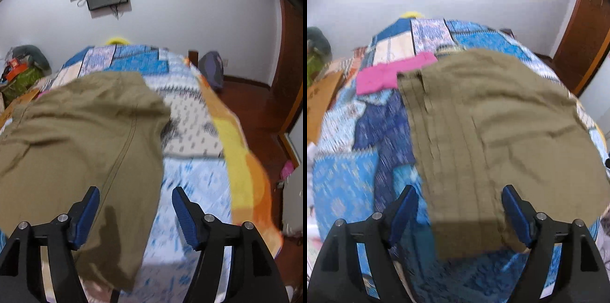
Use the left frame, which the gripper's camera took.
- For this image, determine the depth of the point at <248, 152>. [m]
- Roughly 0.249 m.
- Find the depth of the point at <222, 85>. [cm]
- That's 124.5 cm.
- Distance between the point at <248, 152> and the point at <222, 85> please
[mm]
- I get 1324 mm.
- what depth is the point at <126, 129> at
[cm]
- Estimated at 23.7 cm.
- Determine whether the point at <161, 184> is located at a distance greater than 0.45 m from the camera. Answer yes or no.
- no
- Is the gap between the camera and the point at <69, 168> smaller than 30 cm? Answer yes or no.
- yes
